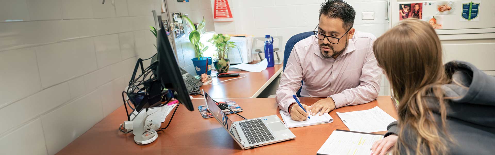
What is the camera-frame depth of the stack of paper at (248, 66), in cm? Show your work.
Edges: (230, 67), (267, 60)
Actual span across the view: about 32.1 cm
Span in pixels = sqrt((267 - 230)^2 + (67 - 60)^2) = 38 px
Focal length: about 330 px
Depth = focal length * actual span / span in pixels = 330 * 32.1 / 38 = 278.8 cm
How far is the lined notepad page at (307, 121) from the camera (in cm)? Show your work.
Edges: (281, 117), (333, 120)
Actual span across the view: about 22.7 cm
Span in pixels = sqrt((333 - 281)^2 + (120 - 117)^2) = 52 px
Depth = focal length * actual span / span in pixels = 330 * 22.7 / 52 = 144.1 cm
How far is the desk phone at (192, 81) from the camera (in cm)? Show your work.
Edges: (180, 67), (191, 93)
Actual span across the view: about 18.7 cm
Span in pixels = sqrt((191 - 180)^2 + (93 - 67)^2) = 28 px
Depth = focal length * actual span / span in pixels = 330 * 18.7 / 28 = 220.4 cm
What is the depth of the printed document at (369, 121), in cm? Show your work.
Edges: (336, 112), (395, 120)
Actual span across the view: about 25.7 cm
Span in pixels = sqrt((395 - 336)^2 + (120 - 112)^2) = 60 px
Depth = focal length * actual span / span in pixels = 330 * 25.7 / 60 = 141.3 cm
